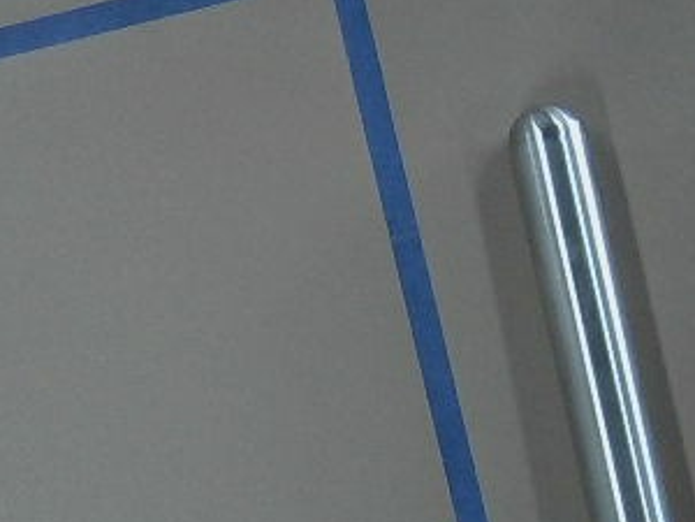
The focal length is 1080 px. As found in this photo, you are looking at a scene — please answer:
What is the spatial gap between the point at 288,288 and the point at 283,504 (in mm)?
71

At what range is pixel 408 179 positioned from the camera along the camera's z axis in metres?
0.354

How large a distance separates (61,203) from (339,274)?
0.311 ft

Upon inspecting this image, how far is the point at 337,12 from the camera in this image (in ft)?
1.163

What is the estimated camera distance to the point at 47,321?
1.161 feet

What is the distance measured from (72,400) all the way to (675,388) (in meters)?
0.198

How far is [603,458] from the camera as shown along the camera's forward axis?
1.113 ft

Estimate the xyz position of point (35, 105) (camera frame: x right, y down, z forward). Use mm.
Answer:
(-103, -51, 354)

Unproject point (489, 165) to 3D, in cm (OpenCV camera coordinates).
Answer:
(4.6, -3.1, 35.4)

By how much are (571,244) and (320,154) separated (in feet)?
0.280

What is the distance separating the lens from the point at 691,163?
1.161 ft

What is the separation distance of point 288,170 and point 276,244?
0.025 metres

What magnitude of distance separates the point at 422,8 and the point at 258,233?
9.0 cm

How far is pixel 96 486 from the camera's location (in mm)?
353

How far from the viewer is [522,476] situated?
35.3cm

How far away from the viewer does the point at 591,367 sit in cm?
33.9

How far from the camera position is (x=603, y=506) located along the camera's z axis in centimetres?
34.0

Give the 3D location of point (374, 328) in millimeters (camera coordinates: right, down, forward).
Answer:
(9, 22, 354)
